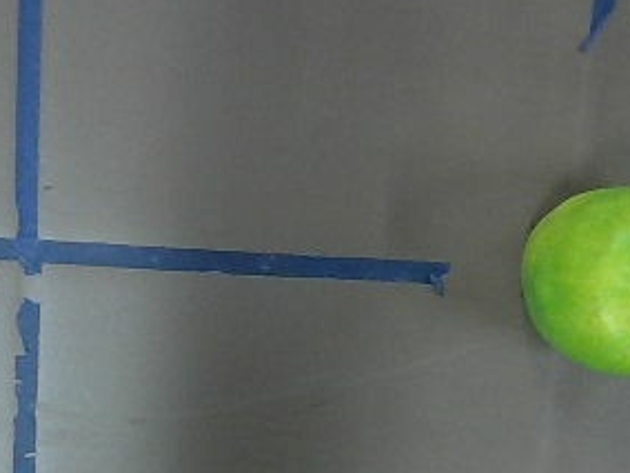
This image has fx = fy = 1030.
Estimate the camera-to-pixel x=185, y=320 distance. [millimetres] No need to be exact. about 448 millimeters
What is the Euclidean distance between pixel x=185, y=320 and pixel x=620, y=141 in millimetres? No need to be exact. about 205 millimeters
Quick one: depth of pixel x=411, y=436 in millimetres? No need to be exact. about 464 millimeters
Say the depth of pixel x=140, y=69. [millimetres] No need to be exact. about 441 millimeters
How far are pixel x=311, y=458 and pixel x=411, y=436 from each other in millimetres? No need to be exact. about 46 millimeters
